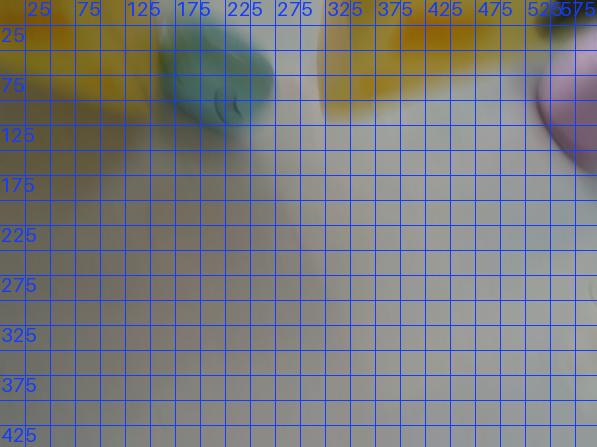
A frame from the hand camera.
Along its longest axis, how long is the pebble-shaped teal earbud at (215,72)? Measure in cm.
approximately 2.2cm
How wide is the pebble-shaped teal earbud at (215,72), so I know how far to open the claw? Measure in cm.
approximately 1.5cm
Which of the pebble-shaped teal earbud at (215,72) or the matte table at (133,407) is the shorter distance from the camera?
the matte table
